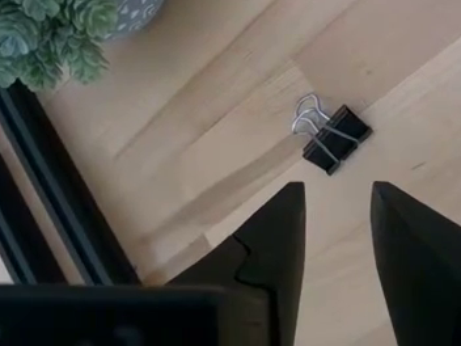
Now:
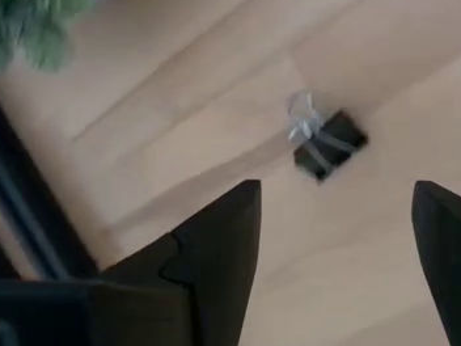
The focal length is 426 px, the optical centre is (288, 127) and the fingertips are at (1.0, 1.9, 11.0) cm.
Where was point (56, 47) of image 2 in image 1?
[93, 62]
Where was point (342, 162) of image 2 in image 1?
[349, 154]
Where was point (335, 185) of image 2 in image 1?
[344, 176]
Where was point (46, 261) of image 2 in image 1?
[92, 269]
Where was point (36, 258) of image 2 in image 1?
[83, 267]
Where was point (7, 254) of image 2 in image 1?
[60, 265]
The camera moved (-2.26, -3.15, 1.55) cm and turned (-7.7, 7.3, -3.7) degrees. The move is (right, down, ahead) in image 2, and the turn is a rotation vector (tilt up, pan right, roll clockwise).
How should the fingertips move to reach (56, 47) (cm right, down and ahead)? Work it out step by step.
In image 1: (93, 62)
Lens distortion: small
Without the rotation = (93, 62) rotated by (7.7, -7.3, 3.7) degrees = (22, -21)
Disparity in y = -21 − 47 = -68 px
Pixels from centre = -21 − 127 = -148 px
Depth = (focal length × move down − pixels from centre × move ahead) ÷ disparity = (426 × (-3.15) − (-148) × 1.55) ÷ (-68) = (-1341.9 − (-229.4)) ÷ (-68) = -1112.5 ÷ (-68) = 16.4 cm
Right of the camera = (x − centre x) × depth ÷ focal length = (56 − 288) × 16.4 ÷ 426 = -8.9 cm
Down from the camera = (y − centre y) × depth ÷ focal length = (47 − 127) × 16.4 ÷ 426 = -3.1 cm
From the fingertips = (right, down, depth) − fingertips = (-8.9, -3.1, 16.4) − (1.0, 1.9, 11.0) = (-9.9, -5.0, 5.4) cm
Between the fingers? no
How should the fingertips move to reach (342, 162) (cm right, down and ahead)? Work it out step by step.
In image 1: (349, 154)
Lens distortion: small
Without the rotation = (349, 154) rotated by (7.7, -7.3, 3.7) degrees = (294, 99)
Disparity in y = 99 − 162 = -63 px
Pixels from centre = 99 − 127 = -28 px
Depth = (focal length × move down − pixels from centre × move ahead) ÷ disparity = (426 × (-3.15) − (-28) × 1.55) ÷ (-63) = (-1341.9 − (-43.4)) ÷ (-63) = -1298.5 ÷ (-63) = 20.6 cm
Right of the camera = (x − centre x) × depth ÷ focal length = (342 − 288) × 20.6 ÷ 426 = 2.6 cm
Down from the camera = (y − centre y) × depth ÷ focal length = (162 − 127) × 20.6 ÷ 426 = 1.7 cm
From the fingertips = (right, down, depth) − fingertips = (2.6, 1.7, 20.6) − (1.0, 1.9, 11.0) = (1.6, -0.2, 9.6) cm
Between the fingers? no
